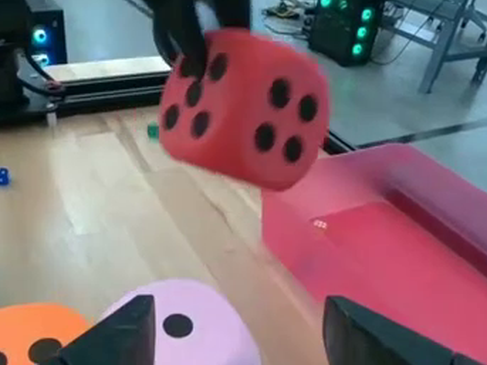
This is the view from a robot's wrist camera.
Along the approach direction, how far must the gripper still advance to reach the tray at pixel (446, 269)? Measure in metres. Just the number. 0.300
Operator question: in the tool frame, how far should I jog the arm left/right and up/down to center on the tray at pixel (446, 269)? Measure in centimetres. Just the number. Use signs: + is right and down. +21.9, +12.6
